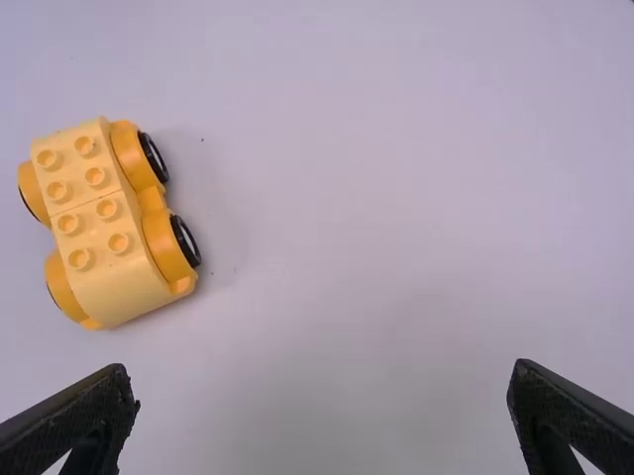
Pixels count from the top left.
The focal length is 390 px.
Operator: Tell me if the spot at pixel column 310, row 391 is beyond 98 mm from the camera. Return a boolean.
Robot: true
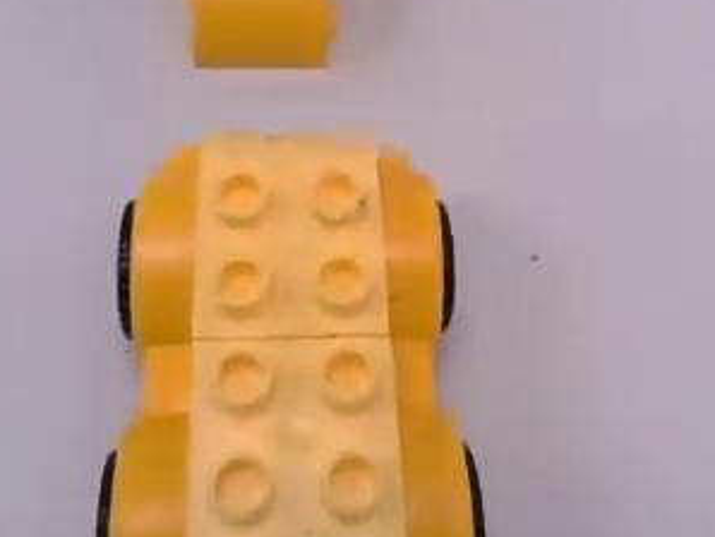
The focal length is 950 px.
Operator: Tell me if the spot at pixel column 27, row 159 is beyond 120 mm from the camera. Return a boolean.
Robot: true
